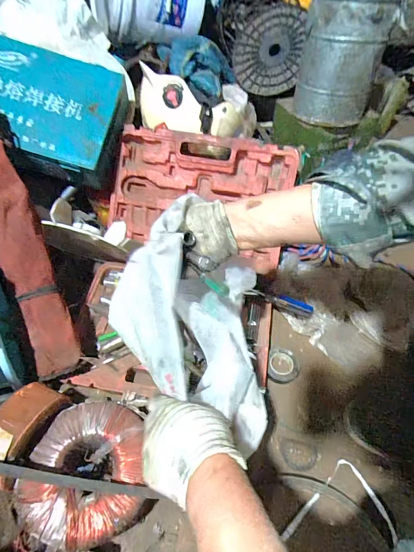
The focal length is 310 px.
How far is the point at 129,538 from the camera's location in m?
0.434

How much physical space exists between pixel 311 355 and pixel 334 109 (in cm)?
63.0

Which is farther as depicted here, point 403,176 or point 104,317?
point 104,317

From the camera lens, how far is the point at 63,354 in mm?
516

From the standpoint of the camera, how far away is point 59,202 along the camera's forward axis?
543 millimetres

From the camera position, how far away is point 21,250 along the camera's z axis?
0.508 meters

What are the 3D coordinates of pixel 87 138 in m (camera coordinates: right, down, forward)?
(-0.229, -0.258, 0.616)

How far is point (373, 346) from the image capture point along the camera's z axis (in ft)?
2.039

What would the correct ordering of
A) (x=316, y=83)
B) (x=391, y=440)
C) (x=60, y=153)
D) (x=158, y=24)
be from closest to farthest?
1. (x=391, y=440)
2. (x=60, y=153)
3. (x=316, y=83)
4. (x=158, y=24)

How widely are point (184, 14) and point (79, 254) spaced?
799mm

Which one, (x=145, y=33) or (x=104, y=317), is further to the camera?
(x=145, y=33)

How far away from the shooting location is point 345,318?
0.658 meters

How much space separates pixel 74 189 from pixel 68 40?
0.356 meters

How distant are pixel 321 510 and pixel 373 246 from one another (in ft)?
1.322

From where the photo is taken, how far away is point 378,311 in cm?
66.6

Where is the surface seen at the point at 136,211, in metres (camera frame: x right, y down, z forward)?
(-0.159, -0.141, 0.711)

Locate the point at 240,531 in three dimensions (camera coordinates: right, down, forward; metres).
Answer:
(0.024, 0.185, 0.211)

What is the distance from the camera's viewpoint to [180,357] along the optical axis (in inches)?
14.69

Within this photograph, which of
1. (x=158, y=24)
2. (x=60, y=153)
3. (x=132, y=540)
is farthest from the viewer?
(x=158, y=24)

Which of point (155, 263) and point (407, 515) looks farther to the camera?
point (407, 515)

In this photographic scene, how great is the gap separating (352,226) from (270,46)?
905 millimetres

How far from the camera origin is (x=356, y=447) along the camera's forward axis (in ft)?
1.671

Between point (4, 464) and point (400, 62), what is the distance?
1820 millimetres
